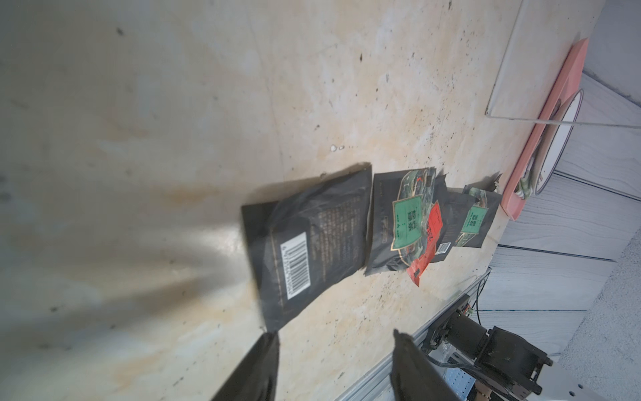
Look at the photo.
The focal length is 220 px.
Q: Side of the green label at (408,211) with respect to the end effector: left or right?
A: That's right.
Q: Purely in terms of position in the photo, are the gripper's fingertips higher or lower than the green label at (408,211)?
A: In the photo, the gripper's fingertips appear lower than the green label at (408,211).
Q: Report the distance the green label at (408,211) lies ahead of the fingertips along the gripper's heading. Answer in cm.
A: Approximately 10.3 cm.
